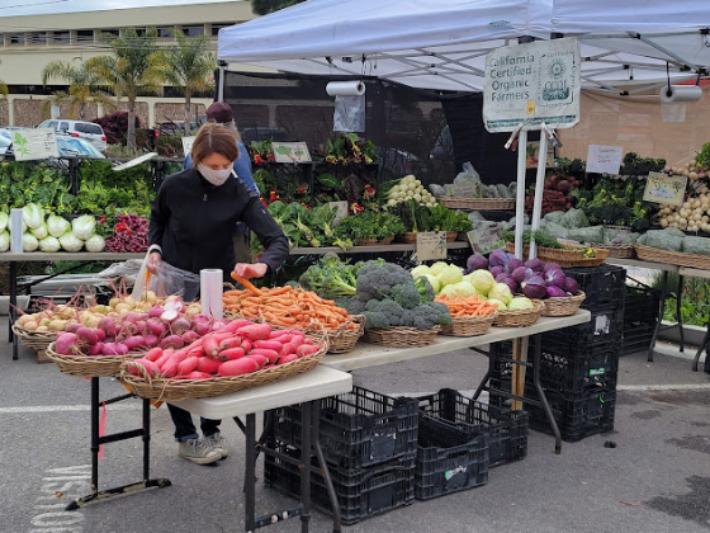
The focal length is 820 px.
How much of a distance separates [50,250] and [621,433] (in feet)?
16.3

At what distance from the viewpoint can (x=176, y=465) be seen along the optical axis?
15.4ft

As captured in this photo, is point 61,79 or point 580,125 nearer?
point 580,125

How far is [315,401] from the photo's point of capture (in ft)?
11.8

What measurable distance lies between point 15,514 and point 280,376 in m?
1.77

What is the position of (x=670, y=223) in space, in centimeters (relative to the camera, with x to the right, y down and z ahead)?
(309, -42, 805)

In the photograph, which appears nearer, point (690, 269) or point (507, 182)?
point (690, 269)

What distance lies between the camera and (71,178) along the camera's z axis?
27.1 feet

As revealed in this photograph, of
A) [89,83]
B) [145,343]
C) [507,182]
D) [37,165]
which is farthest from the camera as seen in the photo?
[89,83]

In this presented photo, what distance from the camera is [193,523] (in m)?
3.95

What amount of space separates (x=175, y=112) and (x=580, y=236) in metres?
37.9

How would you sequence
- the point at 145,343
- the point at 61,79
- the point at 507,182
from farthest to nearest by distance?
the point at 61,79
the point at 507,182
the point at 145,343

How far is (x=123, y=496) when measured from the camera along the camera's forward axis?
167 inches

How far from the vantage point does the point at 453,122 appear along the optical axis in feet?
32.5

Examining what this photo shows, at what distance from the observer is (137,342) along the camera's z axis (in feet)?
10.8

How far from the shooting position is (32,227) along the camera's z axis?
23.8ft

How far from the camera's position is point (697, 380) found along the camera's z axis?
6.94 metres

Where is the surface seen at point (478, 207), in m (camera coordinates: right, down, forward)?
(1.41, -0.67, 9.38)

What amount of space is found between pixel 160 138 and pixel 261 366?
11333 mm

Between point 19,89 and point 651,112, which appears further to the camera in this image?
point 19,89

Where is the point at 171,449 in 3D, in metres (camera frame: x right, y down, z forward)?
(-1.10, 1.10, 4.95)

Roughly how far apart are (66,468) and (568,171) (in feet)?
22.3

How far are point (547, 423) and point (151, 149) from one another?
66.6 ft
